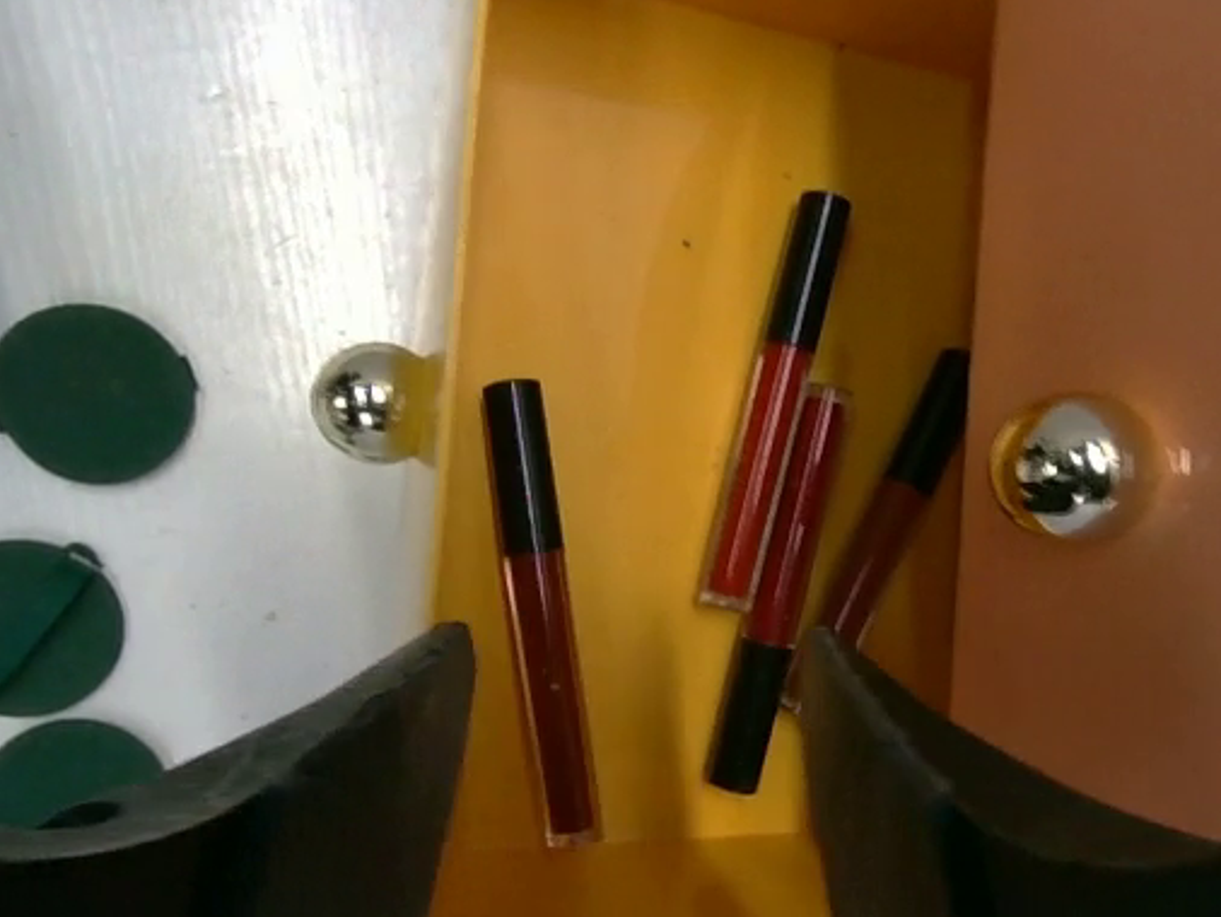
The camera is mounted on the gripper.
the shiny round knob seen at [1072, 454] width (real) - 2.1 cm.
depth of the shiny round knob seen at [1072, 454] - 13.3 cm.
